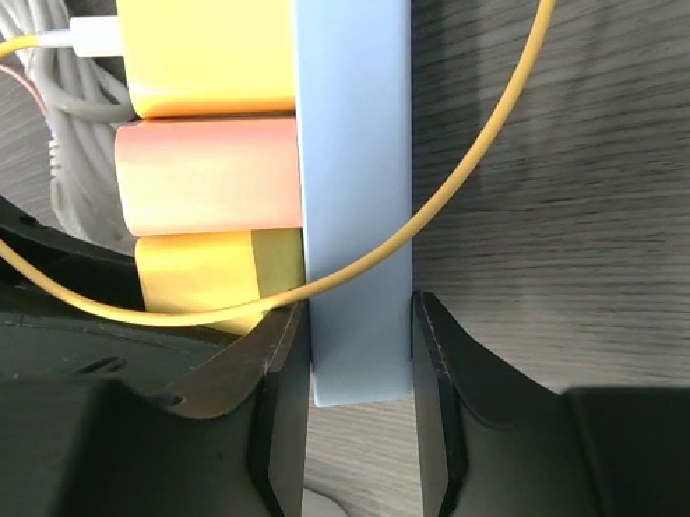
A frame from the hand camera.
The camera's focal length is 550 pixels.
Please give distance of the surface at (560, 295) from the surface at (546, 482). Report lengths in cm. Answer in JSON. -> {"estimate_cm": 11.7}
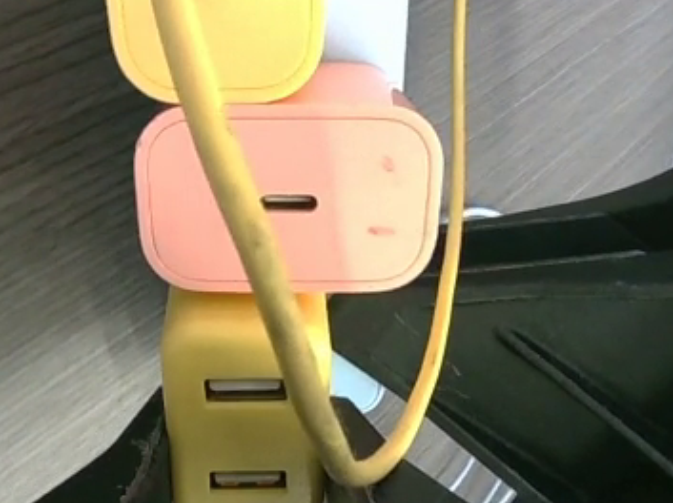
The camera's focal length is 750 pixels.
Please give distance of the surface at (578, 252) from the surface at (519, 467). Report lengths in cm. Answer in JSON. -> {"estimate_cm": 5.2}
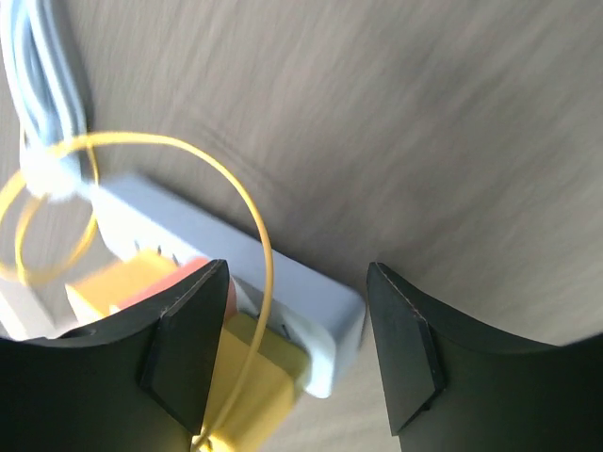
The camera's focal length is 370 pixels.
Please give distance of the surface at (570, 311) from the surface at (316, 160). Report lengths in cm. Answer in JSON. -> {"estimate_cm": 10.4}
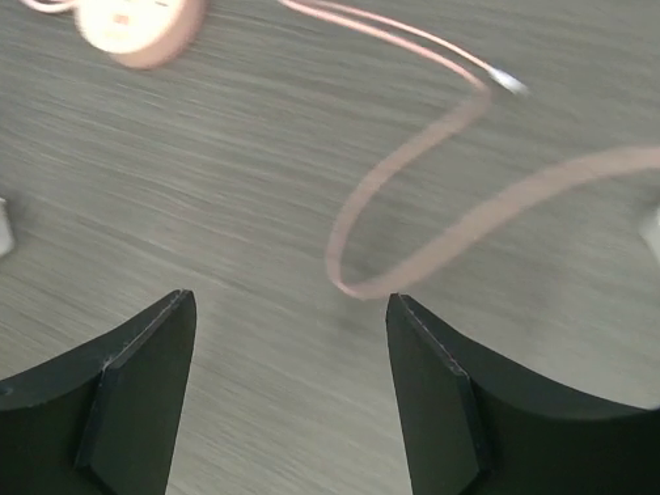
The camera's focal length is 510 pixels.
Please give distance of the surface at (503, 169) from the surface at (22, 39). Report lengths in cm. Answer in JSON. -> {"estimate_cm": 42.7}
